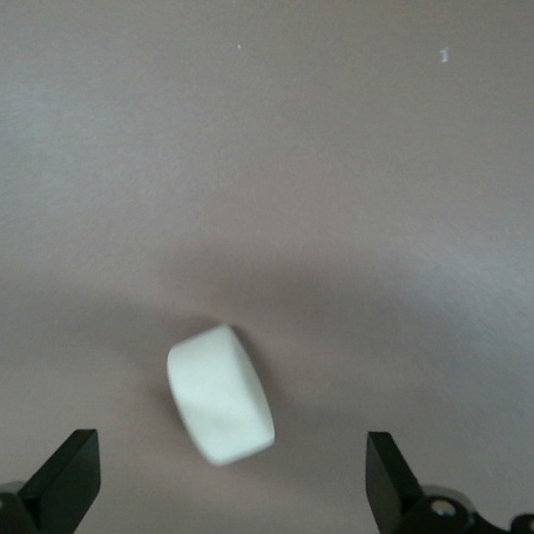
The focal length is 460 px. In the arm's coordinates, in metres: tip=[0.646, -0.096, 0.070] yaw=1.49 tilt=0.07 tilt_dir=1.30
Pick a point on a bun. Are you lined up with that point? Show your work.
Bun: pixel (221, 393)
Going straight down, the gripper lands at: (232, 412)
Offset right in the image ≈ -0.005 m
Offset up in the image ≈ 0.009 m
Image right, in the arm's axes = (cos(yaw), sin(yaw)) = (cos(1.49), sin(1.49)) = (0.081, 0.997)
Image up, in the arm's axes = (-sin(yaw), cos(yaw)) = (-0.997, 0.081)
Move = offset right · image right + offset up · image up = -0.005 · (0.081, 0.997) + 0.009 · (-0.997, 0.081) = (-0.009, -0.004) m
Target = tip + move = (0.646, -0.096) + (-0.009, -0.004) = (0.637, -0.100) m
Distance to move = √((-0.009)² + (-0.004)²) = 0.010 m
Lined up (within 0.02 m)? 0.010 < 0.02, so yes
